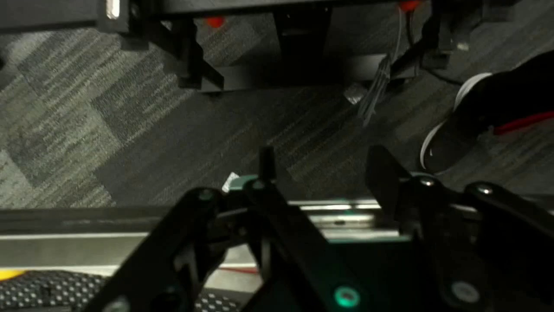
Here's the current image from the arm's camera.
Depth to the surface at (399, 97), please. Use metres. 0.989m
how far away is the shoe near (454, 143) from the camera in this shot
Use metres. 0.931m
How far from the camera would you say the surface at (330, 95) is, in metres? 1.014m
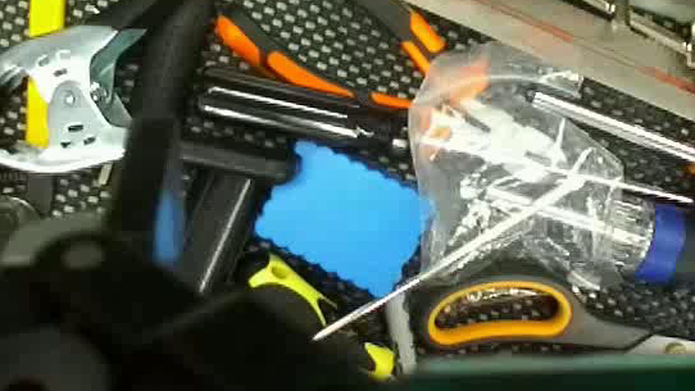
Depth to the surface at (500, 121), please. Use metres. 0.419m
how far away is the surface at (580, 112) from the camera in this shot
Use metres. 0.430m
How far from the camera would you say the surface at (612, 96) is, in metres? 0.435m
